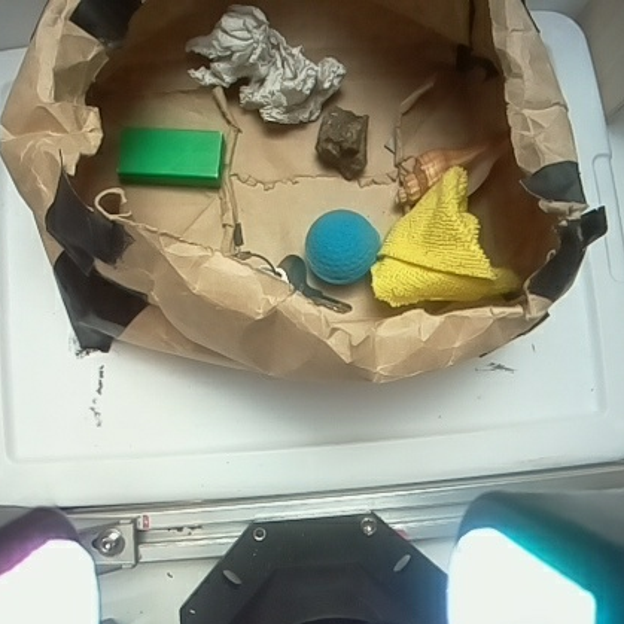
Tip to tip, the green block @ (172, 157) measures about 6.5cm.
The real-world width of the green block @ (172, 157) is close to 3.4cm.
